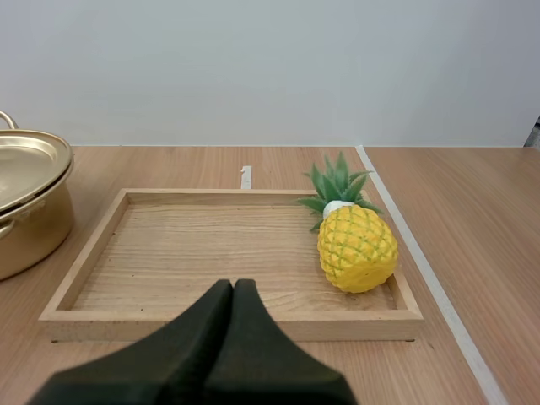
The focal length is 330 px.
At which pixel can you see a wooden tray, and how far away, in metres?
[229,252], 0.293 metres

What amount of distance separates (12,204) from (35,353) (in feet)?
0.352

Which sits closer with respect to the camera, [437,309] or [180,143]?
[437,309]

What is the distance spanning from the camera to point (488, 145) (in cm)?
49.4

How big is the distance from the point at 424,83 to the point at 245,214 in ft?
1.009

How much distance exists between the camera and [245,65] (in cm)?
41.5

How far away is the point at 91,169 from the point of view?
42.1cm

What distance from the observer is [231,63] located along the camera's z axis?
0.413 metres

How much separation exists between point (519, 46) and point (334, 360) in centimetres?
45.4

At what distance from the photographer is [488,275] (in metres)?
0.287

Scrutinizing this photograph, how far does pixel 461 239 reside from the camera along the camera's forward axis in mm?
326

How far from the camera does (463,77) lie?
433 millimetres

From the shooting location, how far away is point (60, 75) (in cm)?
41.3

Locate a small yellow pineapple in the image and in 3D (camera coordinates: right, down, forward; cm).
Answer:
(354, 245), at (5.7, 2.7, 22.7)

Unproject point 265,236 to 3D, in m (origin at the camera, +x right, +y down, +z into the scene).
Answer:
(-0.006, 0.029, 0.311)

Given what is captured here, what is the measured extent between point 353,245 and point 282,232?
10.0 cm

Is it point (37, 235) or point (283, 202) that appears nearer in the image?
point (37, 235)

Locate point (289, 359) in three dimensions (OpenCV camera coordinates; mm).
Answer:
(3, 29, 62)

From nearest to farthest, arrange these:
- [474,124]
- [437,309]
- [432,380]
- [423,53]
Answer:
[432,380] < [437,309] < [423,53] < [474,124]
